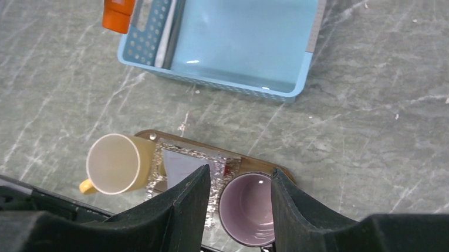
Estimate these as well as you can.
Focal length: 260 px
Give the straight-line distance between the tray seen at column 247, row 158 and the tool tip.
Options: 25.2 cm | 15.2 cm | 9.2 cm
25.2 cm
